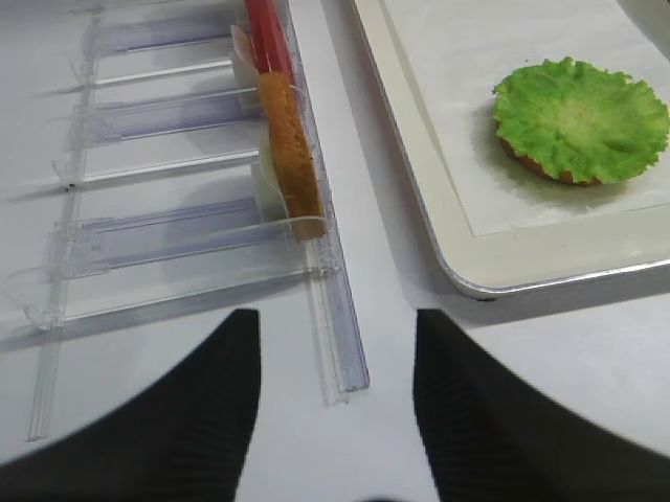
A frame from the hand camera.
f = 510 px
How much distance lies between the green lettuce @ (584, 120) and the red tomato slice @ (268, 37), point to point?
Around 8.7 inches, point to point.

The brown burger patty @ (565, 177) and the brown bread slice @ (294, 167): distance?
Somewhere around 7.2 inches.

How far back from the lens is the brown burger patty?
About 12.9 inches.

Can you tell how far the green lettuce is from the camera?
The camera is 13.9 inches from the green lettuce.

